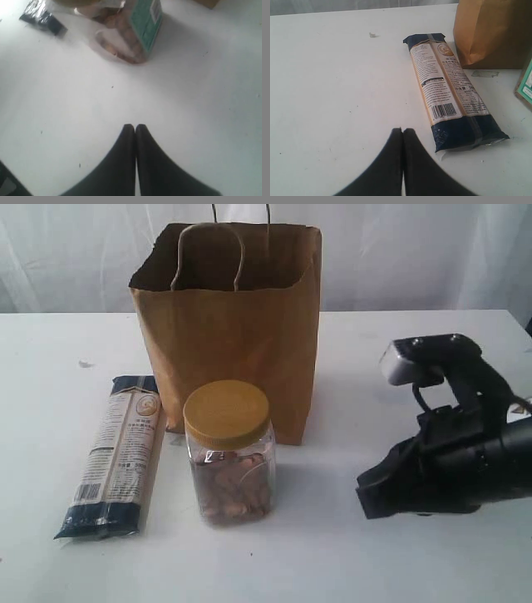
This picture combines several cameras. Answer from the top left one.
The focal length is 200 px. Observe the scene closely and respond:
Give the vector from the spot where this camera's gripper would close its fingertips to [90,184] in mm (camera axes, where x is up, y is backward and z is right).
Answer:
(2, 57, -12)

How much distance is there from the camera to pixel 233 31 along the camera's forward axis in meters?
0.29

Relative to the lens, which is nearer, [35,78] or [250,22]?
[250,22]

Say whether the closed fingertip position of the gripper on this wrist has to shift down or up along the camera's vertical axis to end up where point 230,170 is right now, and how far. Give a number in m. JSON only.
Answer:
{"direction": "down", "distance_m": 0.067}

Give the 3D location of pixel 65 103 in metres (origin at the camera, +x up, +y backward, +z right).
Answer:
(-0.023, -0.332, -0.106)

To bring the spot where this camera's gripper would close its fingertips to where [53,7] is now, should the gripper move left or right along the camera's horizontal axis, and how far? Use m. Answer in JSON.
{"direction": "left", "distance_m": 0.073}

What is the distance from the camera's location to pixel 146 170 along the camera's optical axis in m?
0.07

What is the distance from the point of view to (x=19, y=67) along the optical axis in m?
0.38

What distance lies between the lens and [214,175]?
0.814 ft

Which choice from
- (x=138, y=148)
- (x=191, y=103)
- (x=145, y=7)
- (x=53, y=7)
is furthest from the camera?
(x=191, y=103)

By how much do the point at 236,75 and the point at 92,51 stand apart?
0.23 metres

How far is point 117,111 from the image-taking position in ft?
1.00

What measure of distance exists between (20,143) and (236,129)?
0.33 metres

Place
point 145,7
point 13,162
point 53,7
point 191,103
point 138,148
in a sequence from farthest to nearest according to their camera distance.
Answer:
point 13,162
point 191,103
point 145,7
point 53,7
point 138,148

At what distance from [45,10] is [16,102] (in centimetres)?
18.1

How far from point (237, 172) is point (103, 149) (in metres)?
0.17

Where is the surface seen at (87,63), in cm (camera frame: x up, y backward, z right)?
(4.4, -34.3, -7.3)

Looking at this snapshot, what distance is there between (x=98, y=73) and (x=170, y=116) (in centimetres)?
13.6

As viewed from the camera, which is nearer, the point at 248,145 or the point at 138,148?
the point at 138,148

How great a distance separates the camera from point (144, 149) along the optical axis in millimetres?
90

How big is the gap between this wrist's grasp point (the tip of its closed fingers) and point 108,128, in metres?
0.19

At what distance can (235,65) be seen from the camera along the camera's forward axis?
0.28m

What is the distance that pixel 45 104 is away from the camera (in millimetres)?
342

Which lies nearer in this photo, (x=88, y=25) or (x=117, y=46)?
(x=88, y=25)

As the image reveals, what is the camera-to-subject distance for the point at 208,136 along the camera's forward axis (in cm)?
26.2

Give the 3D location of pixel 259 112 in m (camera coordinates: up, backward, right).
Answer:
(-0.029, -0.255, 0.161)

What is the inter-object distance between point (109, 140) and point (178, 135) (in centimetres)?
9.9
